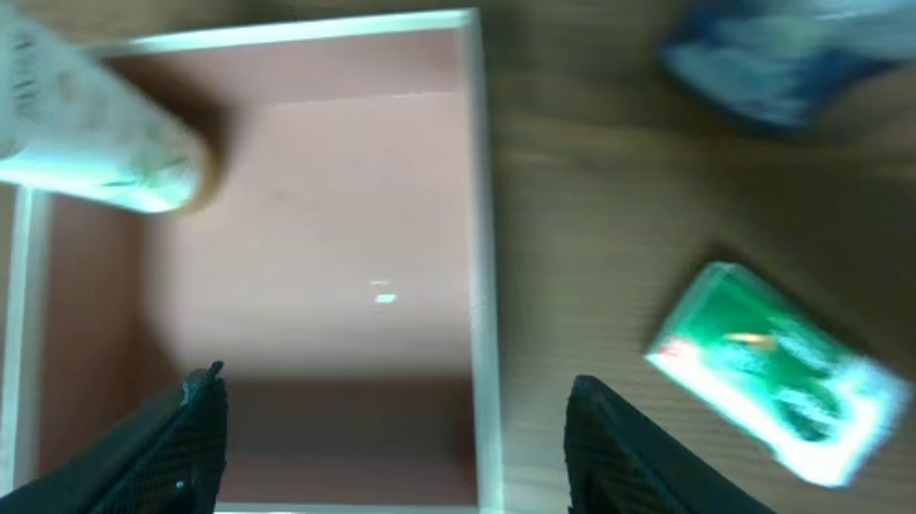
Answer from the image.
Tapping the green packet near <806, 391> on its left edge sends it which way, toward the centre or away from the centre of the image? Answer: away from the centre
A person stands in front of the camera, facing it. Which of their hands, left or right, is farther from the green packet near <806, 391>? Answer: right
